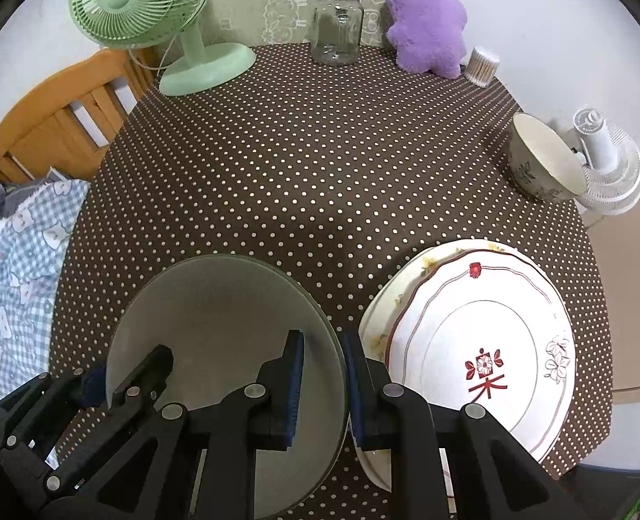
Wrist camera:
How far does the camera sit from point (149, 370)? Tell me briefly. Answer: Somewhere near 4.3 inches.
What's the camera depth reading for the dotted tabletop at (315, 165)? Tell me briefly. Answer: 9.9 inches or so.
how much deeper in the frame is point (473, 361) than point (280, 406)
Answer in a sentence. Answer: That's about 3.5 inches.
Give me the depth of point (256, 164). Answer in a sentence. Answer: That's 9.9 inches.
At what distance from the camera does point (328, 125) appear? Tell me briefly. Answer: 10.8 inches.
